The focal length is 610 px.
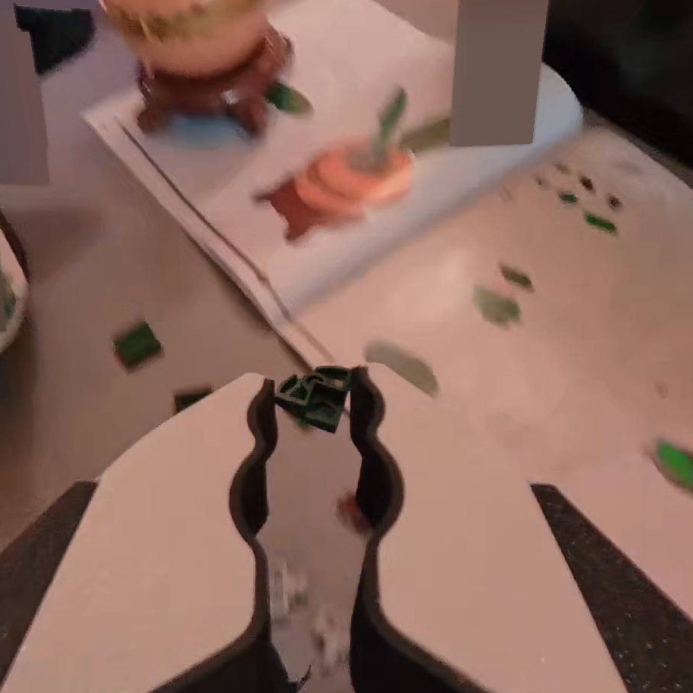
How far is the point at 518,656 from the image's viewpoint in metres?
0.07

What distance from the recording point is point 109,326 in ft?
0.88

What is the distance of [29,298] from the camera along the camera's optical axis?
283mm

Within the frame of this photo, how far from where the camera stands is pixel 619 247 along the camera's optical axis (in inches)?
10.40

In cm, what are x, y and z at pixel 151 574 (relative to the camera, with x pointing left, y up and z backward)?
(2.5, -2.9, -7.4)

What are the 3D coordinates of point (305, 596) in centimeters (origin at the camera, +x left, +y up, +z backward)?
(1.4, -8.3, -19.1)

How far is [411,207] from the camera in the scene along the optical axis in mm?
276

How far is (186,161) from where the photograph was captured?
0.33 metres

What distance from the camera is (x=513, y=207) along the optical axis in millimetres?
280

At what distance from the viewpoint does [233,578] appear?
2.91 inches

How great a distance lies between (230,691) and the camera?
2.55 inches

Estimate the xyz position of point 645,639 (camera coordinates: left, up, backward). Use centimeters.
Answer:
(-3.4, -3.4, -6.8)
